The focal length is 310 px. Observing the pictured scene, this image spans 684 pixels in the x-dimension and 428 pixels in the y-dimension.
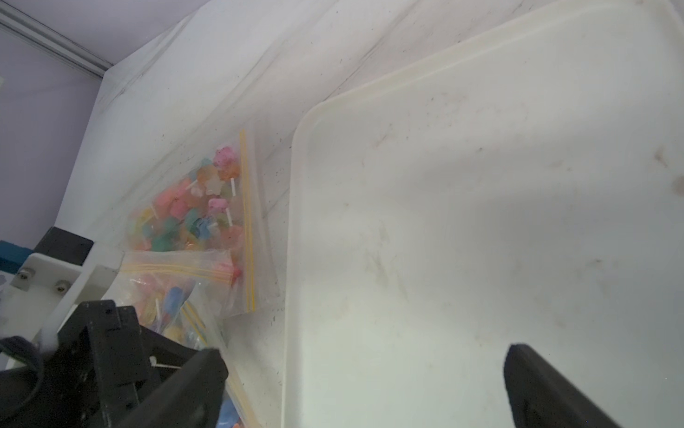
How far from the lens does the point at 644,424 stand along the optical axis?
0.139 metres

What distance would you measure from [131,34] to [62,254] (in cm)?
57.2

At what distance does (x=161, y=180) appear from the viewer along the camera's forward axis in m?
0.425

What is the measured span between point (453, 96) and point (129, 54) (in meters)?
0.716

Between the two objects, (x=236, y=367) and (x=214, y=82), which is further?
(x=214, y=82)

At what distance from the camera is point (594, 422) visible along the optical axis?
65 millimetres

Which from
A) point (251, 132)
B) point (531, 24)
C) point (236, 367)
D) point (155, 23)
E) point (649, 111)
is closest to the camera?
point (649, 111)

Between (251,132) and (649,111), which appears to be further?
(251,132)

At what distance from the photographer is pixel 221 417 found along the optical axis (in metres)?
0.263

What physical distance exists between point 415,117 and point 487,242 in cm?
10.5

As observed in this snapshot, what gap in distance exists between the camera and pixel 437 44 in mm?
246

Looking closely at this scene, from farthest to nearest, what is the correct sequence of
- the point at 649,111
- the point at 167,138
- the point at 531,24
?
1. the point at 167,138
2. the point at 531,24
3. the point at 649,111

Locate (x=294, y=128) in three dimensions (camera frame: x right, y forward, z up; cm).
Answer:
(-4.7, 31.4, 8.2)

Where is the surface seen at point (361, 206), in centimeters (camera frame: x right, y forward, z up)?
(1.6, 24.6, 0.6)

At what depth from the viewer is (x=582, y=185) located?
169mm

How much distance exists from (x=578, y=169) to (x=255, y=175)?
27.4 centimetres

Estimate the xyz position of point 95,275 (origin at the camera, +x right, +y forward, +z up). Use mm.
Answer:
(-158, 214, -36)

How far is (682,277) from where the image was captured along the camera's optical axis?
0.461 feet

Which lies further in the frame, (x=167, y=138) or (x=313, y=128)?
(x=167, y=138)

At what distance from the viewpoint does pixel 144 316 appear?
1.130 ft

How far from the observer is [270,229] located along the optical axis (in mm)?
297

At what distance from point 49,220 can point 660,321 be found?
2.720 ft

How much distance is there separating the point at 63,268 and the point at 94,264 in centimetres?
1.5
